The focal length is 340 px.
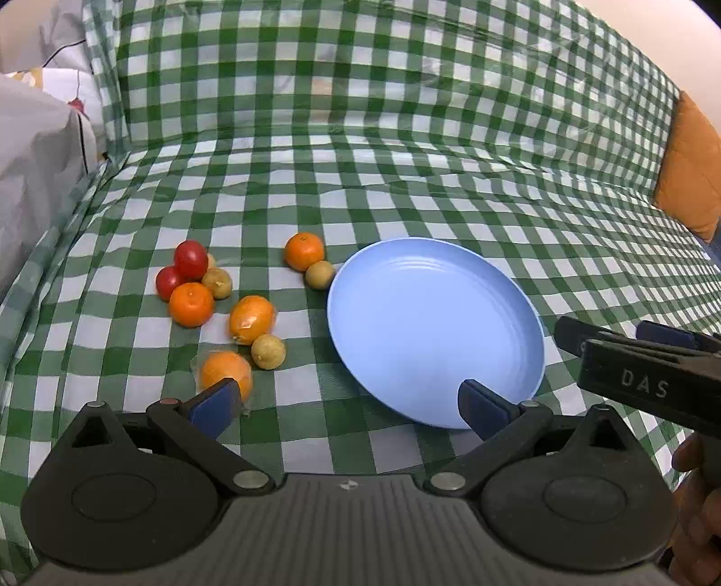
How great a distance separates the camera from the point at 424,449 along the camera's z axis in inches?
8.72

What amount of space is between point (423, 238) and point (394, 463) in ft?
0.832

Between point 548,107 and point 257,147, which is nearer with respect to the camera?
point 257,147

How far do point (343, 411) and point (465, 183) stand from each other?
402mm

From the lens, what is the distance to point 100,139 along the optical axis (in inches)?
13.99

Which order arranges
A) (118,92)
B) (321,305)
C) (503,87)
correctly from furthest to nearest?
(503,87)
(118,92)
(321,305)

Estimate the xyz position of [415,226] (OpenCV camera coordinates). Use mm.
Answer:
(77, -89, 389)

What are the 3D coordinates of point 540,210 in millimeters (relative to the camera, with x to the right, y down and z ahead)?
(312, -149, 476)

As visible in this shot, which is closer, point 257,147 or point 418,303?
point 418,303

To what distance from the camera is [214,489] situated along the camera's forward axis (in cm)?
5.4

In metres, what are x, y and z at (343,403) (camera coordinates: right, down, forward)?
(-0.006, 0.076, 0.240)

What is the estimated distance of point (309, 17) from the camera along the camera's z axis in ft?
1.228

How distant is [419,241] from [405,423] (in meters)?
0.189

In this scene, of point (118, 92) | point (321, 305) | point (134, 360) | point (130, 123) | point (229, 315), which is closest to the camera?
point (134, 360)

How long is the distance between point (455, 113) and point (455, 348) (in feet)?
1.560

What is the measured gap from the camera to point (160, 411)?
81 millimetres

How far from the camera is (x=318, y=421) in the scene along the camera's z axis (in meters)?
0.228

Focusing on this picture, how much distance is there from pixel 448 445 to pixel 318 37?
1.848 ft

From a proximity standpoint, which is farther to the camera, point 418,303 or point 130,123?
point 130,123

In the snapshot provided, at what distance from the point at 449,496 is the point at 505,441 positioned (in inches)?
0.97

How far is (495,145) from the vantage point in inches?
23.11

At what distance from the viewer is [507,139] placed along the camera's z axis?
580 millimetres

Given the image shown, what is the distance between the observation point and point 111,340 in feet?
0.769
